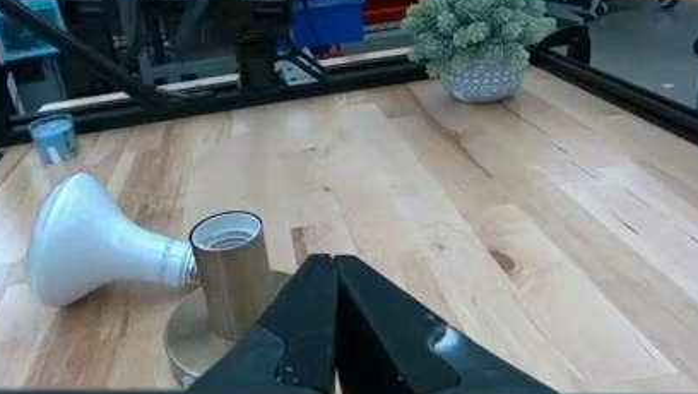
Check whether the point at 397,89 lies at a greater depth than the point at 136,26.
Yes.
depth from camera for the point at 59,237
Approx. 33.0 cm.
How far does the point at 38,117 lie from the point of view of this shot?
Approx. 71.5 cm.
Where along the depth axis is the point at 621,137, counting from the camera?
Approx. 53.0 cm.
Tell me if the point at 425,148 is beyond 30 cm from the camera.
Yes.
